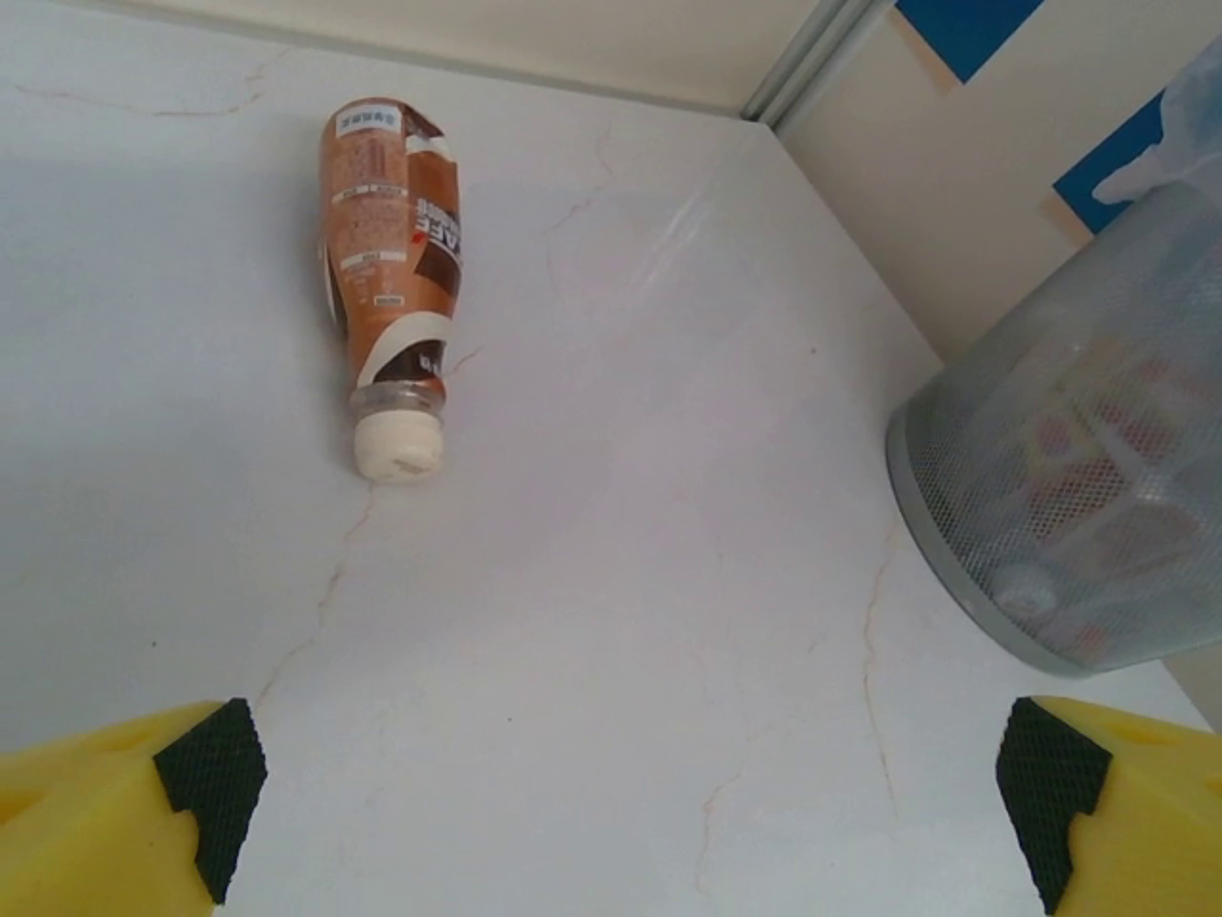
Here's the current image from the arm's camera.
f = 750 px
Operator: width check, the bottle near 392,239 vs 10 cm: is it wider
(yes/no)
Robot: no
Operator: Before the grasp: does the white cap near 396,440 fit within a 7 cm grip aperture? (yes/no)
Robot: yes
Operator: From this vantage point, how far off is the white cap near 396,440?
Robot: ~27.4 cm
